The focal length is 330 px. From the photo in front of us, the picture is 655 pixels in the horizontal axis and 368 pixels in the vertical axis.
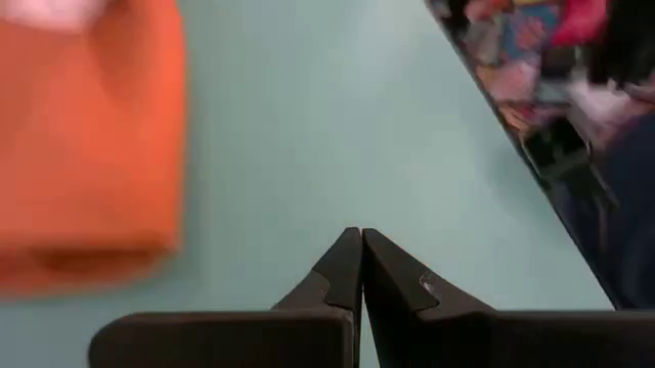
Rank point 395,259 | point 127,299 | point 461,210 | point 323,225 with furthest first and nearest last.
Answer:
1. point 461,210
2. point 323,225
3. point 127,299
4. point 395,259

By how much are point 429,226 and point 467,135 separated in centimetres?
13.1

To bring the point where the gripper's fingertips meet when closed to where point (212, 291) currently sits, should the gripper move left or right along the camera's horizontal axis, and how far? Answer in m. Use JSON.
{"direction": "left", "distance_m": 0.057}

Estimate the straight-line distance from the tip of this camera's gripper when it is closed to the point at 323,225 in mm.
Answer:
64

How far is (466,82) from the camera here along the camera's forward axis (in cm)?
36.4

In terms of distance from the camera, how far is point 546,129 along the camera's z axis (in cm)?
28.6

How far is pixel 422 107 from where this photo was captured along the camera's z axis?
28.8 centimetres

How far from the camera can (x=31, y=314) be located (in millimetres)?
103

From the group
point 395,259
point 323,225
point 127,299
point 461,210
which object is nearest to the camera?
point 395,259

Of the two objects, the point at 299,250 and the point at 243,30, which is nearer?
the point at 299,250

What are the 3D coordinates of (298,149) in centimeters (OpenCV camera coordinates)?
(-1.8, -2.1, 19.0)

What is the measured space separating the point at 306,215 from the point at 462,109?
229 mm

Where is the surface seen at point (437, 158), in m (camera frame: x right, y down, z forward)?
(0.084, -0.022, 0.260)

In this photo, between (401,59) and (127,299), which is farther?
(401,59)

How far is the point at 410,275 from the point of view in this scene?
72 mm

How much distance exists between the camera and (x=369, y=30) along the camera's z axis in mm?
310

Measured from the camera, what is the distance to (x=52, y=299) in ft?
0.352

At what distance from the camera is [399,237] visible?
0.196 metres

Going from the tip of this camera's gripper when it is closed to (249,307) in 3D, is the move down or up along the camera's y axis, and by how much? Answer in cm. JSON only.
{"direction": "down", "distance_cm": 3.0}

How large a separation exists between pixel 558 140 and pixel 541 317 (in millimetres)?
303

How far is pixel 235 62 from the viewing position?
200 mm

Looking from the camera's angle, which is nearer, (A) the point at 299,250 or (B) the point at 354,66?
(A) the point at 299,250

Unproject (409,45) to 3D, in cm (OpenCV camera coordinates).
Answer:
(8.1, -14.5, 33.8)

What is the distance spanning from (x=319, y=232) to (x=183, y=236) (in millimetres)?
64

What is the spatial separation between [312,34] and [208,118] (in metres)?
0.132

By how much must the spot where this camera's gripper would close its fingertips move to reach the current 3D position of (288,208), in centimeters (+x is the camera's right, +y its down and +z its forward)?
(-3.1, -0.9, 5.7)

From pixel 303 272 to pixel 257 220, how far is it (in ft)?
0.106
